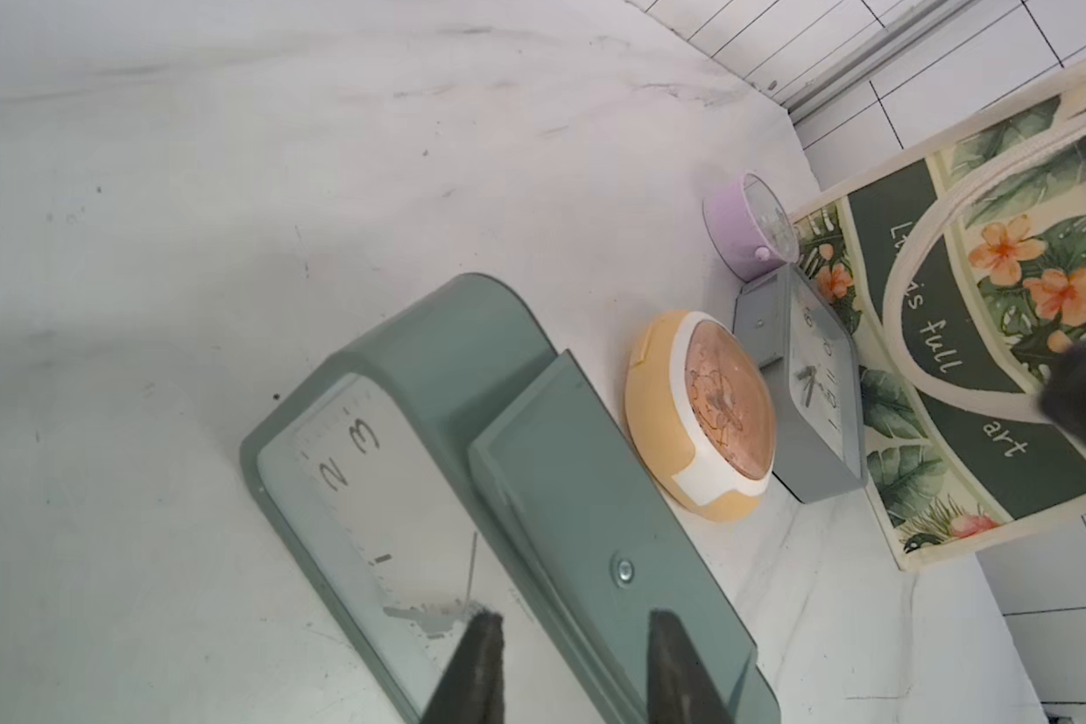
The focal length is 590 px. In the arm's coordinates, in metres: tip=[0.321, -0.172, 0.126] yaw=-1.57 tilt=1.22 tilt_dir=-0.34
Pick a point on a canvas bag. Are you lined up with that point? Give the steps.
Canvas bag: pixel (1009, 242)
Where the gripper would land if lowered straight down: (287, 685)
Error right in the image: about 0.333 m
Error up in the image: about 0.237 m
Image right, in the arm's axes = (cos(yaw), sin(yaw)) = (cos(-1.57), sin(-1.57)) = (0.001, -1.000)
Image up, in the arm's axes = (-sin(yaw), cos(yaw)) = (1.000, 0.001)
Move = error right * image right + error up * image up = 0.333 * (0.001, -1.000) + 0.237 * (1.000, 0.001) = (0.237, -0.333) m
New position = tip + move = (0.321, -0.172) + (0.237, -0.333) = (0.558, -0.505) m
Distance to move = sqrt(0.237^2 + (-0.333)^2) = 0.409 m
Lined up (within 0.02 m)? 0.409 >= 0.02, so no
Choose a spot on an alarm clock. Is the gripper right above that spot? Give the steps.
Alarm clock: pixel (793, 336)
Where the gripper would land if lowered straight down: (287, 685)
Error right in the image: about 0.271 m
Error up in the image: about 0.201 m
Image right, in the arm's axes = (cos(yaw), sin(yaw)) = (cos(-1.57), sin(-1.57)) = (0.001, -1.000)
Image up, in the arm's axes = (-sin(yaw), cos(yaw)) = (1.000, 0.001)
Move = error right * image right + error up * image up = 0.271 * (0.001, -1.000) + 0.201 * (1.000, 0.001) = (0.201, -0.271) m
New position = tip + move = (0.321, -0.172) + (0.201, -0.271) = (0.522, -0.443) m
Distance to move = sqrt(0.201^2 + (-0.271)^2) = 0.337 m
Lined up (within 0.02 m)? 0.337 >= 0.02, so no
